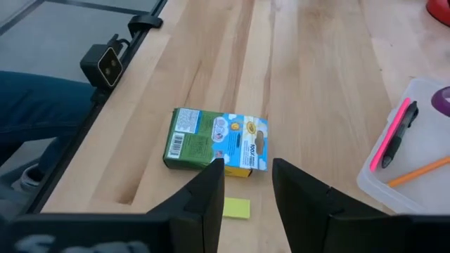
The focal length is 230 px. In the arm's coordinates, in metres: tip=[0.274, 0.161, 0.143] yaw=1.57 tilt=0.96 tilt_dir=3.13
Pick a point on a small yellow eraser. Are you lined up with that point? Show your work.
Small yellow eraser: pixel (237, 206)
Going straight down, the gripper lands at: (234, 229)
Error right in the picture ≈ 0.003 m
Error up in the picture ≈ 0.022 m
Picture right, in the arm's axes = (cos(yaw), sin(yaw)) = (cos(1.57), sin(1.57)) = (0.001, 1.000)
Picture up, in the arm's axes = (-sin(yaw), cos(yaw)) = (-1.000, 0.001)
Move = error right × picture right + error up × picture up = 0.003 × (0.001, 1.000) + 0.022 × (-1.000, 0.001) = (-0.022, 0.003) m
Goal = tip + move = (0.274, 0.161) + (-0.022, 0.003) = (0.252, 0.164) m
Length of the move = √((-0.022)² + 0.003²) = 0.022 m
Lined up (within 0.02 m)? 0.022 ≥ 0.02, so no
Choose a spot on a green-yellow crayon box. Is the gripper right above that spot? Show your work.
Green-yellow crayon box: pixel (219, 141)
Going straight down, the gripper lands at: (234, 229)
Error right in the picture ≈ -0.017 m
Error up in the picture ≈ 0.090 m
Picture right, in the arm's axes = (cos(yaw), sin(yaw)) = (cos(1.57), sin(1.57)) = (0.001, 1.000)
Picture up, in the arm's axes = (-sin(yaw), cos(yaw)) = (-1.000, 0.001)
Move = error right × picture right + error up × picture up = -0.017 × (0.001, 1.000) + 0.090 × (-1.000, 0.001) = (-0.090, -0.017) m
Goal = tip + move = (0.274, 0.161) + (-0.090, -0.017) = (0.184, 0.144) m
Length of the move = √((-0.090)² + (-0.017)²) = 0.092 m
Lined up (within 0.02 m)? 0.092 ≥ 0.02, so no
